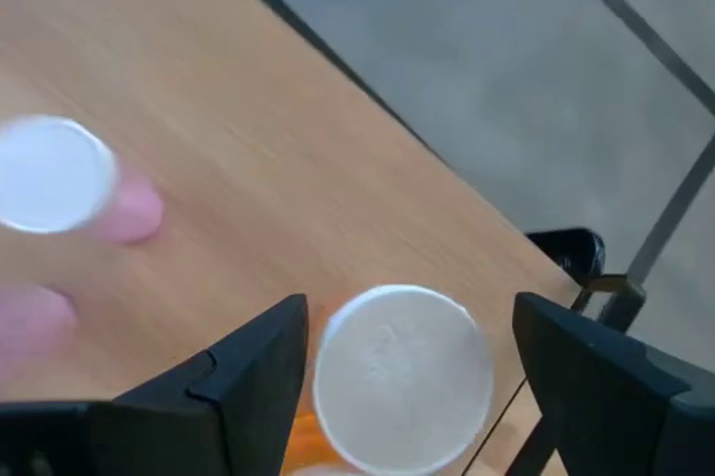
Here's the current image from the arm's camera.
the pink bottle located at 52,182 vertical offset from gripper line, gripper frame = up: 1.3 inches
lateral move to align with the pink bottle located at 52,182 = left: 3.2 inches
